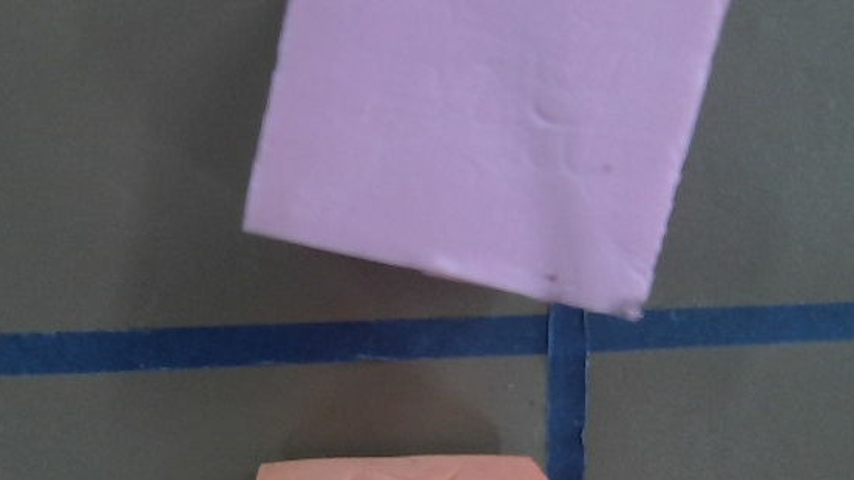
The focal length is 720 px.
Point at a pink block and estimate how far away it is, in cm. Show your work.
Location: (491, 98)
Edge pixels: (283, 25), (695, 120)
Size in pixels = √((695 − 283)² + (120 − 25)²) = 423 px
True size ≈ 6.1 cm
Depth = focal length × true size / size in pixels = 720 × 6.1 / 423 = 10.4 cm
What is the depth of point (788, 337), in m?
0.175
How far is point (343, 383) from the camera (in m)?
0.167
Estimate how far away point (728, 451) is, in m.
0.178
